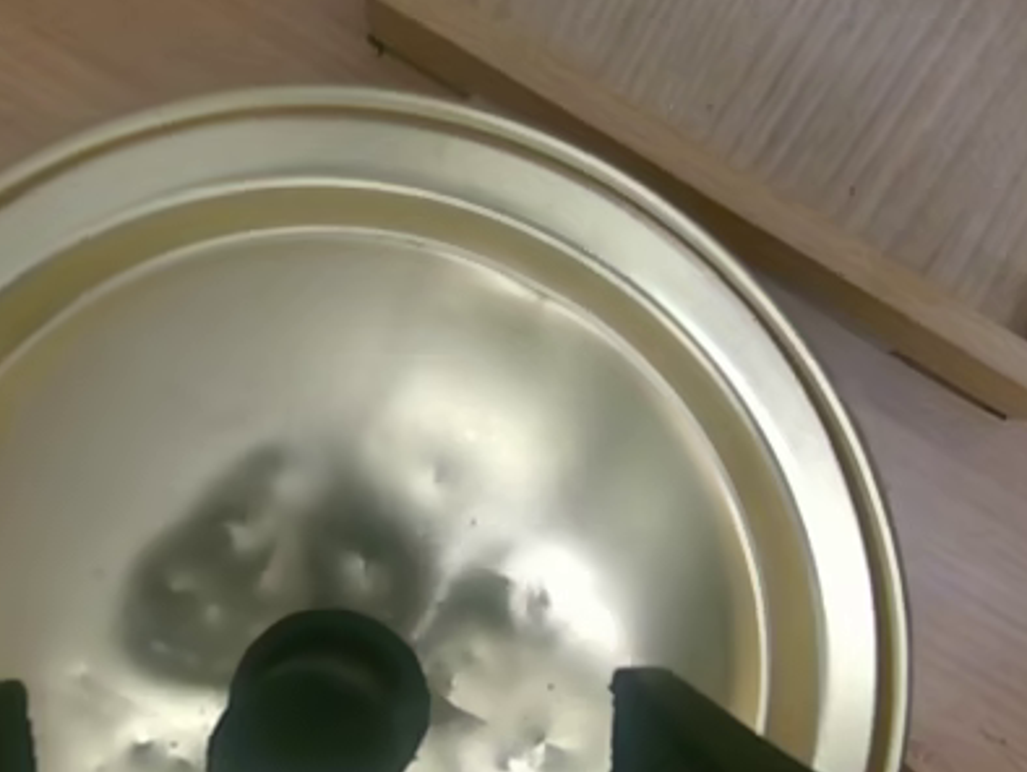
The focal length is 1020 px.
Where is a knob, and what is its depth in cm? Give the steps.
Location: (319, 718)
Endpoints: (228, 692), (404, 770)
Span in the image = sqrt((404 - 228)**2 + (770 - 692)**2) = 193 px
Real span ~ 2.4 cm
Depth = focal length * real span / span in the image = 1020 * 2.4 / 193 = 12.7 cm
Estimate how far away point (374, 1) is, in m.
0.185
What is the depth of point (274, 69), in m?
0.207
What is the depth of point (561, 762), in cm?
14.9
